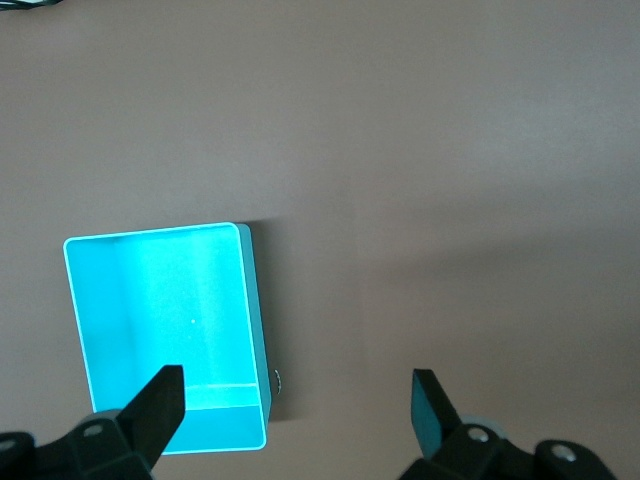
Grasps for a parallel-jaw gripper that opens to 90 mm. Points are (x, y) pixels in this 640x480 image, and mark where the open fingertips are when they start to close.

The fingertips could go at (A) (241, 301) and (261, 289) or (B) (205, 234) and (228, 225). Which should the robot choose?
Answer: A

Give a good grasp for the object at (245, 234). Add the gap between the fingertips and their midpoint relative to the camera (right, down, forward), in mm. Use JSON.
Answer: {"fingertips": [[239, 297], [261, 285]], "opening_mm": 36, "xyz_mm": [-104, 68, 554]}

